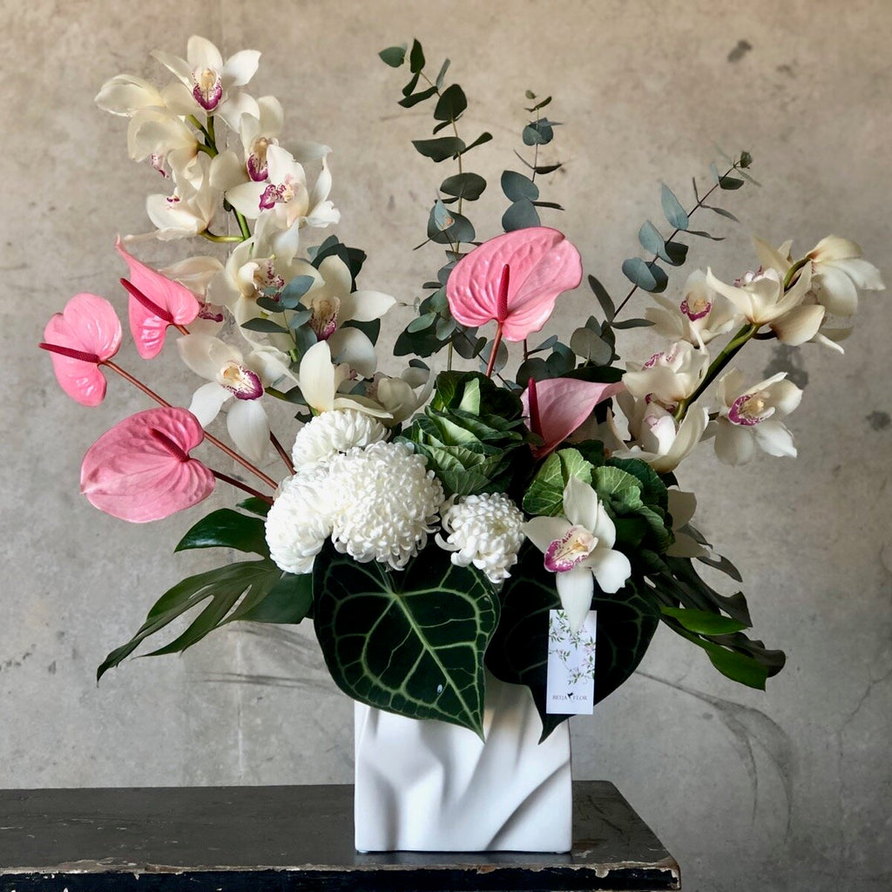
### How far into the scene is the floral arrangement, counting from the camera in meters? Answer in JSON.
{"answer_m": 1.31}

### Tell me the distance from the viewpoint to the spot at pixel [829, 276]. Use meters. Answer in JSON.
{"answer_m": 1.38}

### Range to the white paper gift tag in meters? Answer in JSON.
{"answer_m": 1.32}

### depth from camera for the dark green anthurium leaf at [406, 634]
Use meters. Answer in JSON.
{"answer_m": 1.30}

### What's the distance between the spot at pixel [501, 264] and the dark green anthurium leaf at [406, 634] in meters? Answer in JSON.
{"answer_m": 0.33}

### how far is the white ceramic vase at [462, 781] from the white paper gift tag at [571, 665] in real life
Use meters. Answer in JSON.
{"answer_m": 0.15}

